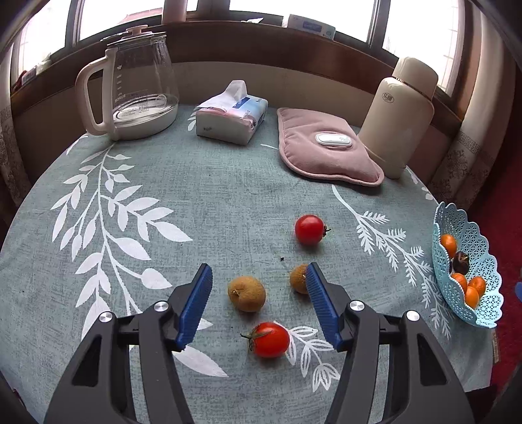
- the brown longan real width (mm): 28
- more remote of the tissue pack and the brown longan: tissue pack
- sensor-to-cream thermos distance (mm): 248
